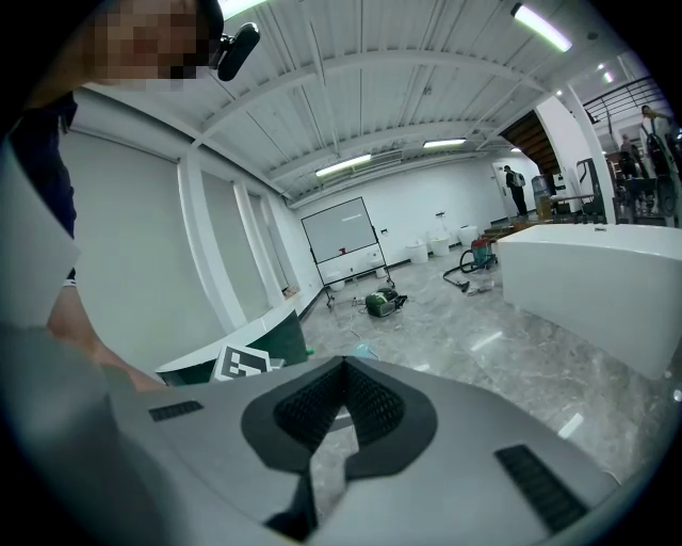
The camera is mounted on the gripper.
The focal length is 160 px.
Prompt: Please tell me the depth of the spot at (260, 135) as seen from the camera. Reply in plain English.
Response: The spot at (260, 135) sits 178.8 centimetres from the camera.

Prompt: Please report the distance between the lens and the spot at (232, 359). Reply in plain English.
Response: The depth of the spot at (232, 359) is 16.1 centimetres.

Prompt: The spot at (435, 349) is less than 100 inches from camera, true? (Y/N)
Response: Y

